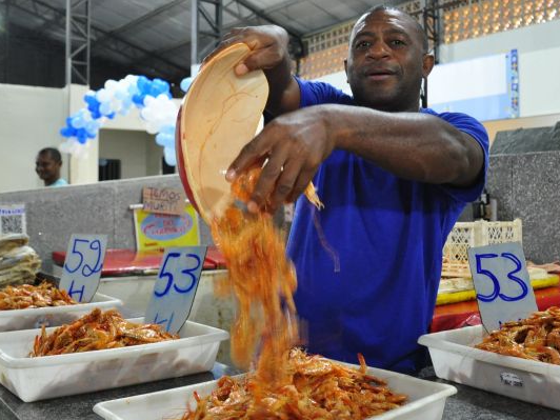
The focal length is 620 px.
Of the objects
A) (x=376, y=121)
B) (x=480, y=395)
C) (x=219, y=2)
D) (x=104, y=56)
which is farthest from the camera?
(x=104, y=56)

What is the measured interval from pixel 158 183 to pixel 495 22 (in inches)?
282

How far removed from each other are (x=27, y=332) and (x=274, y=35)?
0.92 m

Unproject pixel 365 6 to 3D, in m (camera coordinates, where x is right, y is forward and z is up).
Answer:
(1.60, 11.43, 3.78)

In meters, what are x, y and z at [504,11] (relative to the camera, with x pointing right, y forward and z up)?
(3.39, 9.19, 3.00)

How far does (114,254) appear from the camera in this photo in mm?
3751

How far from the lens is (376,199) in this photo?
1487mm

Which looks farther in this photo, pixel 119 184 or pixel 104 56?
pixel 104 56

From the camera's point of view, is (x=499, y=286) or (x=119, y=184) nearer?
(x=499, y=286)

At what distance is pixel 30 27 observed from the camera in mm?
17634

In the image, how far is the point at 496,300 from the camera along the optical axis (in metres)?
1.41

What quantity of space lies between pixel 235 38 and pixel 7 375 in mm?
799

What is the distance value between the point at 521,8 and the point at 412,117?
902 centimetres

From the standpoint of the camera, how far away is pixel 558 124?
377cm

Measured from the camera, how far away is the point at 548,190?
3118 mm

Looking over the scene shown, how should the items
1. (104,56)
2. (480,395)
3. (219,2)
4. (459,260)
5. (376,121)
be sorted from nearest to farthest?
1. (376,121)
2. (480,395)
3. (459,260)
4. (219,2)
5. (104,56)

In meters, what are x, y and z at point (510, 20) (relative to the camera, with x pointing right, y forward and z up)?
(3.43, 9.10, 2.83)

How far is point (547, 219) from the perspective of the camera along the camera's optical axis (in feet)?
10.3

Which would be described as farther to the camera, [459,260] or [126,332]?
[459,260]

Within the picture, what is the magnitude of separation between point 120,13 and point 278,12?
4.50m

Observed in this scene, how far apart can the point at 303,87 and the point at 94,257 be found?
36.6 inches

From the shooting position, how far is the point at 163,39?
1570 centimetres

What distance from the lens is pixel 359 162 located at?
1.53 m
